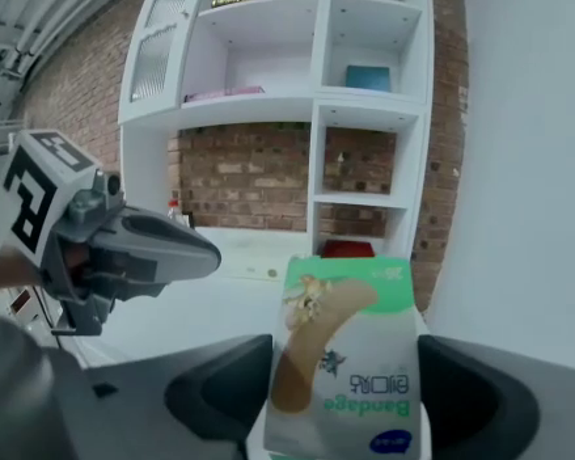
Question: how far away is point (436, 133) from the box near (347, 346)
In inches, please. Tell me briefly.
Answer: Just about 35.5 inches.

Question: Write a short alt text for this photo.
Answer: Gripper holding a small carton near white shelves

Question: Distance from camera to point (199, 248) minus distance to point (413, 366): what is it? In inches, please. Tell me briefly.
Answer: Looks like 4.1 inches.

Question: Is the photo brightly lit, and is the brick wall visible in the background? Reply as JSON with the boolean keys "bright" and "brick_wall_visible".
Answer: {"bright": true, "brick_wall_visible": true}

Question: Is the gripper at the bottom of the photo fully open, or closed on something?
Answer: Closed on something

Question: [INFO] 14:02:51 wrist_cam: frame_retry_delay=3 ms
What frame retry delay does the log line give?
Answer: 3 ms

